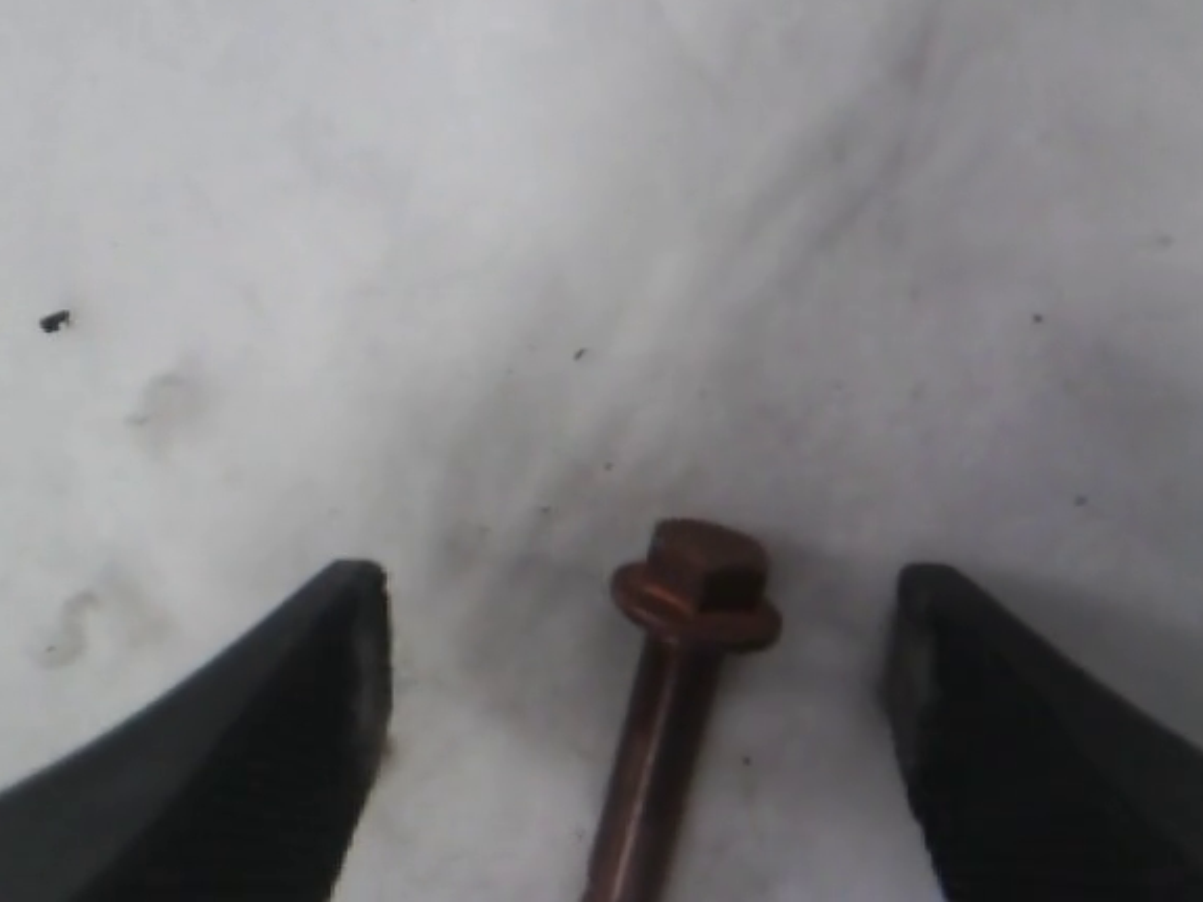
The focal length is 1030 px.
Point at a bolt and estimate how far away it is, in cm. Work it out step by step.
Position in the image: (668, 756)
Edges: (672, 856), (704, 521)
Apparent span = √((704 - 672)² + (856 - 521)²) = 337 px
Physical span ≈ 4.3 cm
Depth = focal length · physical span / apparent span = 1030 · 4.3 / 337 = 13.1 cm
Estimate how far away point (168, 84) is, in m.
0.148
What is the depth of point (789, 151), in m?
0.129
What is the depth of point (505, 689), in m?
0.138
